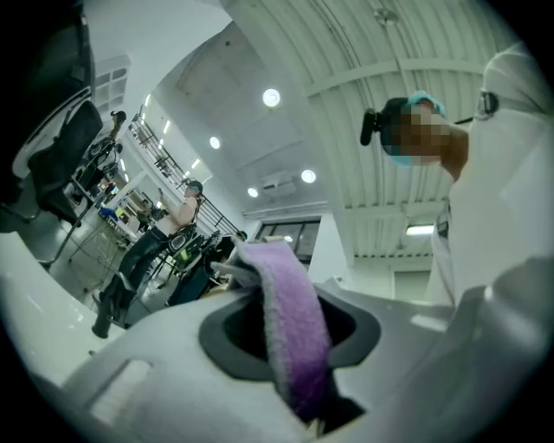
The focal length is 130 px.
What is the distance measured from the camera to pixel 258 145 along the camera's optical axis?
5058mm

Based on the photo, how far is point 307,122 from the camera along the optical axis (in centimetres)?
124.9

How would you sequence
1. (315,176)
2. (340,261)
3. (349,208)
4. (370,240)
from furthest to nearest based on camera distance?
(315,176) > (340,261) > (370,240) > (349,208)

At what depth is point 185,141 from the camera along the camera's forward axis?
508.5cm

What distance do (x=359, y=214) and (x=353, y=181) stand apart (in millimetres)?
670

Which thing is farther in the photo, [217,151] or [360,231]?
[217,151]

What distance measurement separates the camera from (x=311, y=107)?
112.9 cm

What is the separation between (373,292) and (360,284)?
0.39 metres

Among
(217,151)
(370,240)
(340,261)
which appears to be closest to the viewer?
(370,240)

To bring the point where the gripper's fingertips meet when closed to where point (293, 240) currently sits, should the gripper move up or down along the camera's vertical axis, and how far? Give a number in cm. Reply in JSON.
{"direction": "down", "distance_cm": 89.8}

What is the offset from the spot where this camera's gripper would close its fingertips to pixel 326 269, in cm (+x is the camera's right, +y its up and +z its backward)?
(127.8, -147.2, -359.6)

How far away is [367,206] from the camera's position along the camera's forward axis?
207.4cm

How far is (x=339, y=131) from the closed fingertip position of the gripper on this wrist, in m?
1.87

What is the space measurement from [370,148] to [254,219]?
6962mm

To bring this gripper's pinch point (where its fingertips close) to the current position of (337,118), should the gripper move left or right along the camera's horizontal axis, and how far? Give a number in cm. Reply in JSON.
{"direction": "right", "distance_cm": 63.5}

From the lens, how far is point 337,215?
7.163 ft

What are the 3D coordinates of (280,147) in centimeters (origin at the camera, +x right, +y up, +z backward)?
(-16.9, 290.3, -488.2)

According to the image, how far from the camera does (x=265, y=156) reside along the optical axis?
5.38 m

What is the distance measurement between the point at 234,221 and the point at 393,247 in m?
7.07

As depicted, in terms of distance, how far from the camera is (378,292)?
2.56 m

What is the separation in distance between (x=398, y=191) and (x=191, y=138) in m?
8.07

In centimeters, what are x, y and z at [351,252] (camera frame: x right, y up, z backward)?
(163.6, -80.1, -291.1)

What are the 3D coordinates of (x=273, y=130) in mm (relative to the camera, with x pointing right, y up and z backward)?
(-387, 3366, -4361)

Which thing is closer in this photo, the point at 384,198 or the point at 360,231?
the point at 384,198

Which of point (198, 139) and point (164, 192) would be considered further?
point (198, 139)

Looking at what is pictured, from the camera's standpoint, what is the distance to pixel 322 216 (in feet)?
17.28

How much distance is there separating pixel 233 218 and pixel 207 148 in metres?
3.95
